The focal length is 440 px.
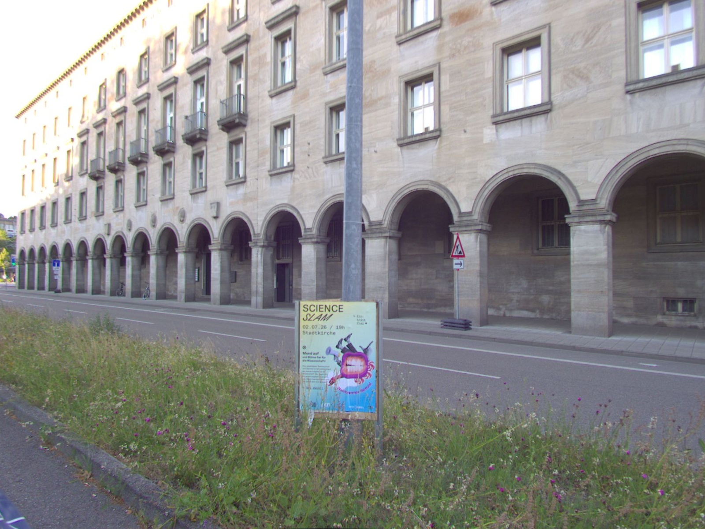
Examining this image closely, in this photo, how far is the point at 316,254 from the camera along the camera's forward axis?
19.3 metres

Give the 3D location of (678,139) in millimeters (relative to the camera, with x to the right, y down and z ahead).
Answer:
(8171, -3059, 11512)

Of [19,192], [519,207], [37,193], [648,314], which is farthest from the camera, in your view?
[19,192]

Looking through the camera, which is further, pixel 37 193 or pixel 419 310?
pixel 37 193

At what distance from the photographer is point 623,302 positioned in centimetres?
1512

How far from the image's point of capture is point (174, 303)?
86.0 ft

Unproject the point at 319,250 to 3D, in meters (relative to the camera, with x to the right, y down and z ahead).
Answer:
(-1.49, -0.59, 19.36)

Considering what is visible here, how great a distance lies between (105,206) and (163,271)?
9920 millimetres

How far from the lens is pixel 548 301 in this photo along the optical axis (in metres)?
16.6

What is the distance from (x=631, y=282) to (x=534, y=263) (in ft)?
10.1

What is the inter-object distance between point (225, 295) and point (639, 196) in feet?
62.7

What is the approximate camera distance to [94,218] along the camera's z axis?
34819 mm

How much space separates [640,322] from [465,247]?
6.06 m

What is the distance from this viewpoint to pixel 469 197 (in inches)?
586

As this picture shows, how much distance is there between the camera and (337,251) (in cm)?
2318

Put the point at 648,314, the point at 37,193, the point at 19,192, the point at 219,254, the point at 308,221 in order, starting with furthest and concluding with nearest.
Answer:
the point at 19,192 → the point at 37,193 → the point at 219,254 → the point at 308,221 → the point at 648,314

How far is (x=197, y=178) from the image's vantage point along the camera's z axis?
85.0 feet

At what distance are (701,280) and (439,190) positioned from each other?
8237 mm

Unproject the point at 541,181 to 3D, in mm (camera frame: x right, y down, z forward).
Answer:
(7020, -2990, 16808)

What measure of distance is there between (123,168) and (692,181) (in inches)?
1289

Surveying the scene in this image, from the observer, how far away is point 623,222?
15.2 meters

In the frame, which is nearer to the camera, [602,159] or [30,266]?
[602,159]

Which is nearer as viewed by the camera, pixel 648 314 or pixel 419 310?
pixel 648 314
